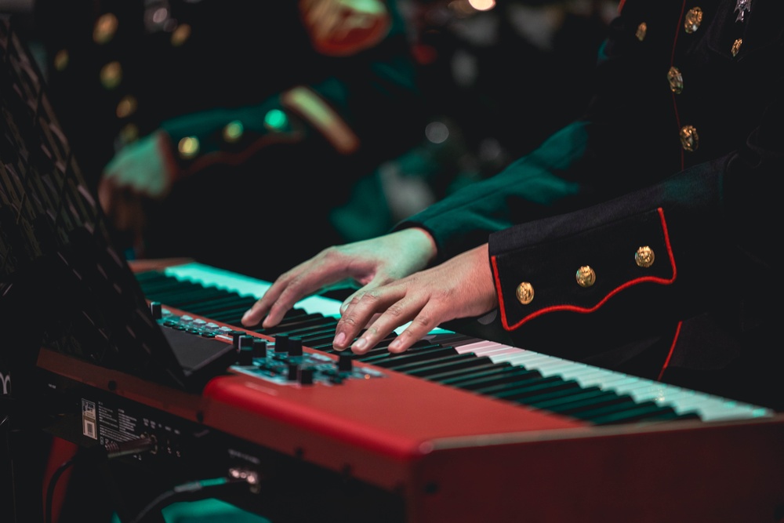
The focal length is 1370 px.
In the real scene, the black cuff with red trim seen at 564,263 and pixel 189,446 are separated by 34.1 cm, point to point.
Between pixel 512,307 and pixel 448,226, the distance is 21.4 cm.
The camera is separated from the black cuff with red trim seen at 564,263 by 112.6 cm.
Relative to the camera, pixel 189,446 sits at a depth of 101.5 cm.
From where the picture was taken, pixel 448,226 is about 134.8 cm away.
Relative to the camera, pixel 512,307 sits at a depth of 115.2 cm.
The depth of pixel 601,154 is 139.0 cm.
